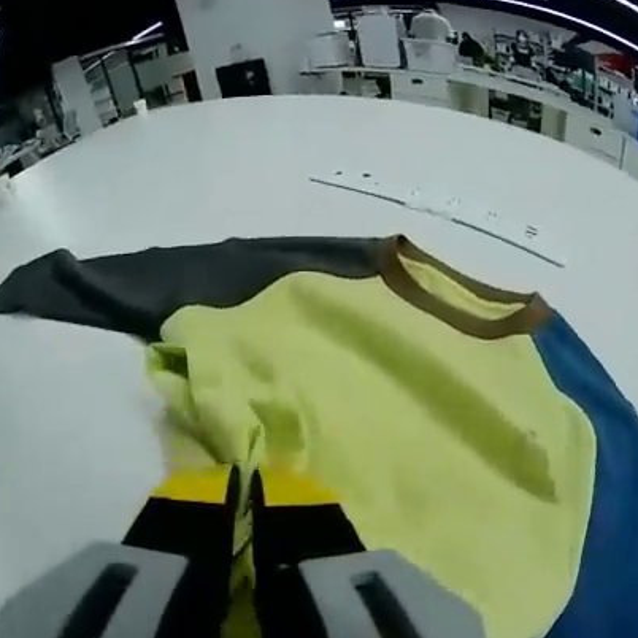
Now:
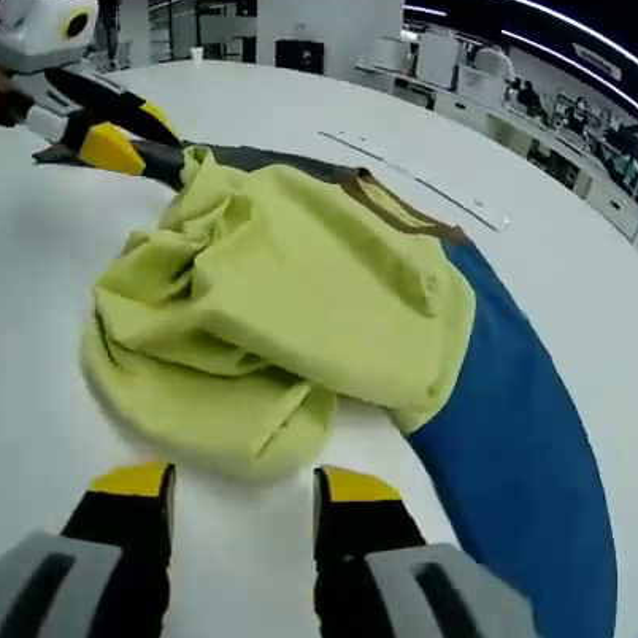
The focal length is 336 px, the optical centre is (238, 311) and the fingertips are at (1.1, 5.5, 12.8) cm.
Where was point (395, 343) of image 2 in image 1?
[522, 571]
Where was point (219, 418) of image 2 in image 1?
out of view
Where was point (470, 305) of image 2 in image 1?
[592, 452]
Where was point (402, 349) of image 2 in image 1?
[529, 577]
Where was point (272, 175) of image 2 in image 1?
[288, 296]
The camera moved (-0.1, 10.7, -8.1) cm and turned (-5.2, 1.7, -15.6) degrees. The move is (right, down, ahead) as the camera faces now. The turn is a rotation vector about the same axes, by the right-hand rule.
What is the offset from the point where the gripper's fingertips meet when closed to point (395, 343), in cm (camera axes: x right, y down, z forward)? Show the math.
Match in image 1: (522, 571)
Lens distortion: too large to triangulate
Depth ≈ 15.8 cm
Right of the camera ≈ 8.1 cm
Down from the camera ≈ 1.6 cm
Offset = (right, down, depth) − fingertips = (8.1, 1.6, 15.8) − (1.1, 5.5, 12.8) = (7.0, -3.9, 3.0) cm
If I closed now, would that point be between the fingertips? no
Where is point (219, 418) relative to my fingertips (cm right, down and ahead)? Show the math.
Match in image 1: out of view, so can't triangulate
Depth ≈ 13.5 cm
Right of the camera ≈ -0.8 cm
Down from the camera ≈ 4.5 cm
Offset = (right, down, depth) − fingertips = (-0.8, 4.5, 13.5) − (1.1, 5.5, 12.8) = (-1.9, -1.0, 0.7) cm
If I closed now, would that point be between the fingertips? maybe
